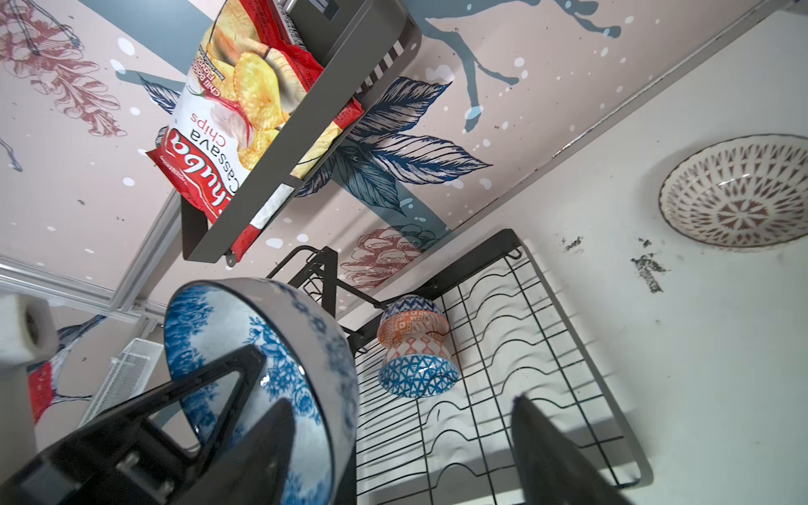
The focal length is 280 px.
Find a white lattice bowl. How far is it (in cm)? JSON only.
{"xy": [733, 195], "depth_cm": 29.7}
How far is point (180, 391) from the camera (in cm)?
15.2
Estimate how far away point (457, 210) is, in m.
0.593
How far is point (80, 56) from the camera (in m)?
0.366
